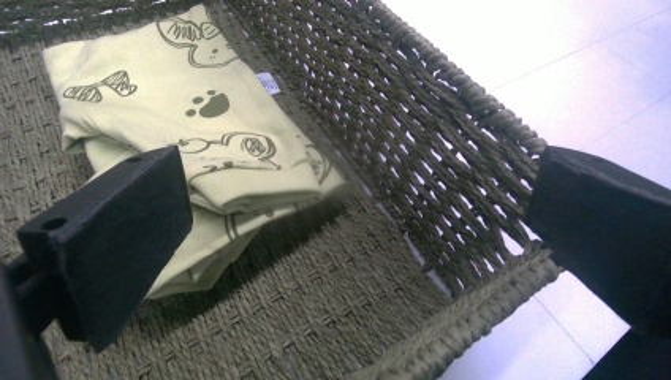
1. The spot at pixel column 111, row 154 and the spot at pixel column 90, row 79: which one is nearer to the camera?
spot at pixel column 111, row 154
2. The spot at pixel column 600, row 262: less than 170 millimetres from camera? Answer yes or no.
yes
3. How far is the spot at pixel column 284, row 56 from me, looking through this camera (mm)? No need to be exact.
283
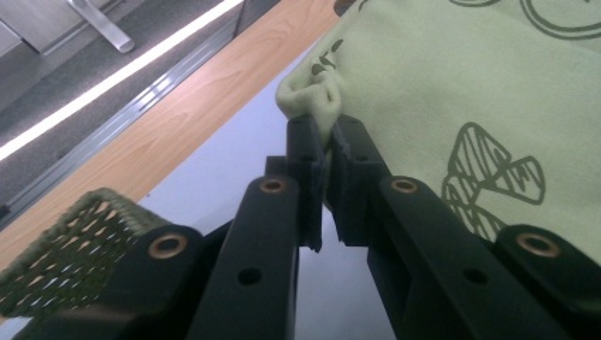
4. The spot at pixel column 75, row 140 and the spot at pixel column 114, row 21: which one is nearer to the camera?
spot at pixel column 75, row 140
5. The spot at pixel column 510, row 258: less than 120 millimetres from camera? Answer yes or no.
yes
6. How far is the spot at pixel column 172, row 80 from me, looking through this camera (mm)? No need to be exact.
1194
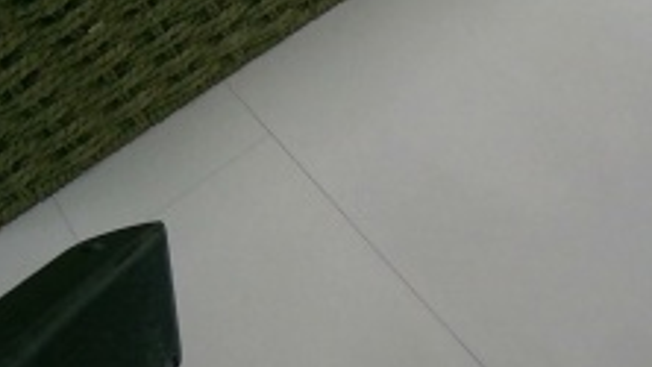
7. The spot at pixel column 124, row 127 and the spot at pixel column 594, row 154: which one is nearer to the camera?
spot at pixel column 594, row 154
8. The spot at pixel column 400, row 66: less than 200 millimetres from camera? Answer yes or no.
no
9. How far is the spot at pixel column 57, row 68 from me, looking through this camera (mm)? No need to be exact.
272
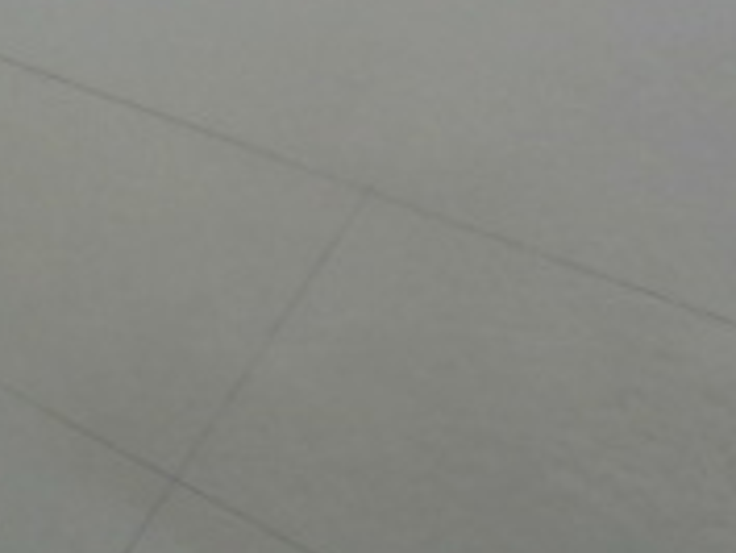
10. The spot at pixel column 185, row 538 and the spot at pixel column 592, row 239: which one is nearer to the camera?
spot at pixel column 185, row 538
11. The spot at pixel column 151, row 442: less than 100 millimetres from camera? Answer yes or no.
no
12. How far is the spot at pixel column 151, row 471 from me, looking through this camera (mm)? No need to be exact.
204
